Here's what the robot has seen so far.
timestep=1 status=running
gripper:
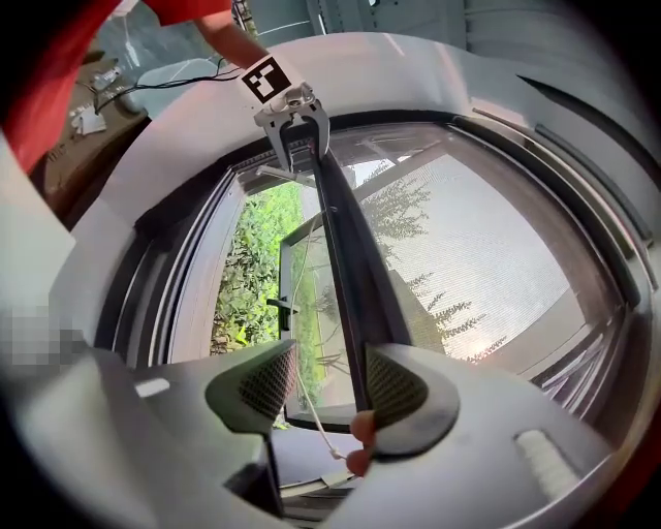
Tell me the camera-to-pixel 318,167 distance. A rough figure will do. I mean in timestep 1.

242 millimetres

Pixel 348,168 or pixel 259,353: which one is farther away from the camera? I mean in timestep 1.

pixel 348,168

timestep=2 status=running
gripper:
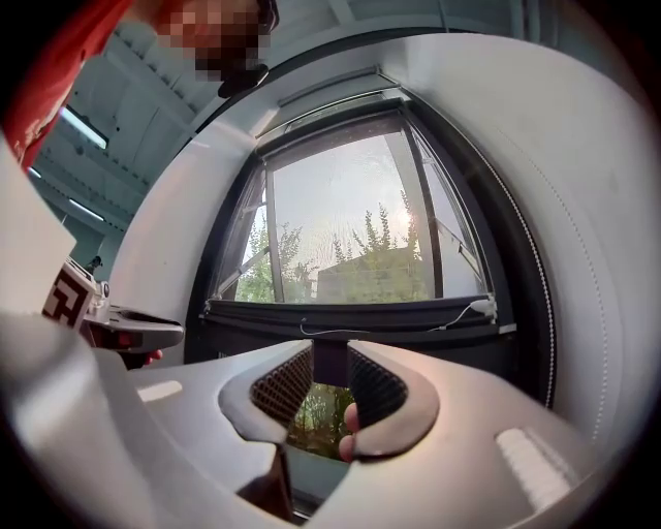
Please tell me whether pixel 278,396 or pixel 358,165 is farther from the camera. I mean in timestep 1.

pixel 358,165

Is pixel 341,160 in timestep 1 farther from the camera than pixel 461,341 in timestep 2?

yes

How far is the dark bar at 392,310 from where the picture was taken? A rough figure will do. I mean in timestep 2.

221 millimetres

